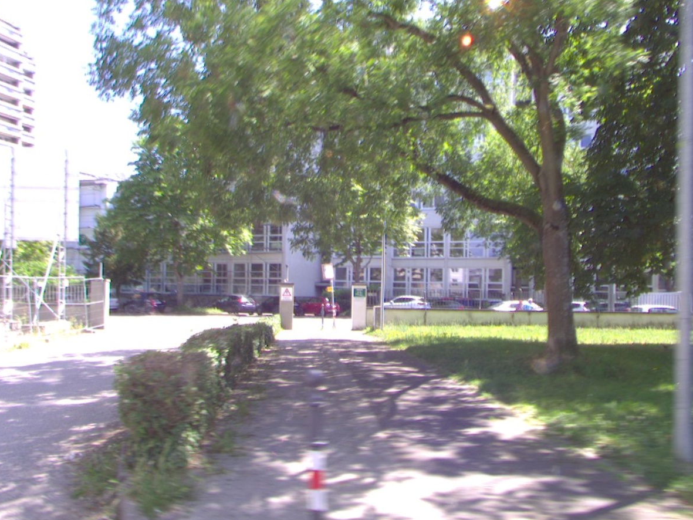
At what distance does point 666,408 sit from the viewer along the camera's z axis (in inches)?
257

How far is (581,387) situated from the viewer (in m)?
8.35

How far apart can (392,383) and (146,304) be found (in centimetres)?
3407

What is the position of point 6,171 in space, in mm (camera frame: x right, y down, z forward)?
(-13322, -3321, 22611)

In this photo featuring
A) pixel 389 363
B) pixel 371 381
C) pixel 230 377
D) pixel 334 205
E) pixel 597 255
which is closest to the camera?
pixel 230 377

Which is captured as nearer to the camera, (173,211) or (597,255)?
(597,255)

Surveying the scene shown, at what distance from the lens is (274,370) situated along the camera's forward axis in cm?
978

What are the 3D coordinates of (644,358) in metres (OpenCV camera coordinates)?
(6.02, 1.92, 11.62)

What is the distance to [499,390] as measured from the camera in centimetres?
789

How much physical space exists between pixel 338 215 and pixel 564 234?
899 centimetres

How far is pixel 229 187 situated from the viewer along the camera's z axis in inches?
451

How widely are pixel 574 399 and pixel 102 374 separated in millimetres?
8374

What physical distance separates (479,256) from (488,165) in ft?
133

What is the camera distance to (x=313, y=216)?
1627cm

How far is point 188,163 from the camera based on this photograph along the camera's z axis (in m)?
11.1

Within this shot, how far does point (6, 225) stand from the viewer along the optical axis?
21.9m

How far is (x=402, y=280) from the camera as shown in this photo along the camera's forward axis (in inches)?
2317

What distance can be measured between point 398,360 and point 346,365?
1.68m

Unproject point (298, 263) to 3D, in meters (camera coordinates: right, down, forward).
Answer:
(-4.42, 0.30, 53.44)

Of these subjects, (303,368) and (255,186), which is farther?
(255,186)

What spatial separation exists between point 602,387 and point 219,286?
4559 centimetres

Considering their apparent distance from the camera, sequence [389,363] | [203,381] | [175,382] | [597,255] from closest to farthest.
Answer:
[175,382], [203,381], [389,363], [597,255]

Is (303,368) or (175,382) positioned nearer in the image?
(175,382)
